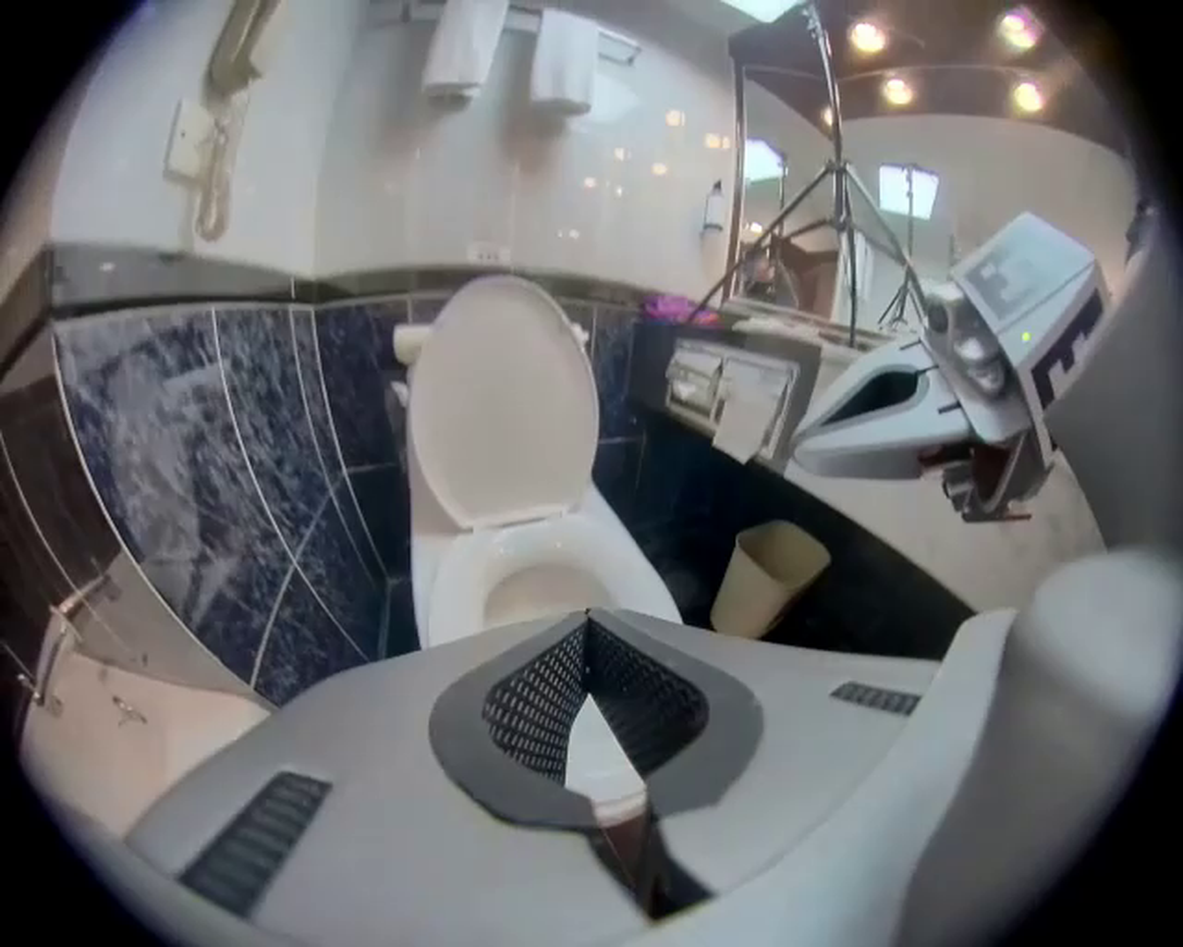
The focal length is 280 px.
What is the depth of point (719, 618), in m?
0.737
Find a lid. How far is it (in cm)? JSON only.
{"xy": [503, 385], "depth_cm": 48.8}
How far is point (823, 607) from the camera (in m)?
0.640
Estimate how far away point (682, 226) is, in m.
0.647
